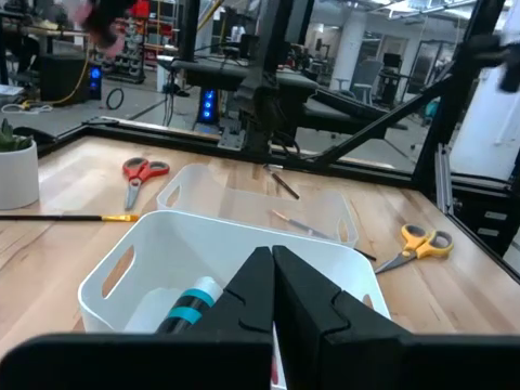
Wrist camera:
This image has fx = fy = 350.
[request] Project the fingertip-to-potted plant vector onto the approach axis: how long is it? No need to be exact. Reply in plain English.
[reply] Looks like 31 cm.
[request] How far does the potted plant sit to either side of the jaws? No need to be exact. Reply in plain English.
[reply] That's 29 cm left.
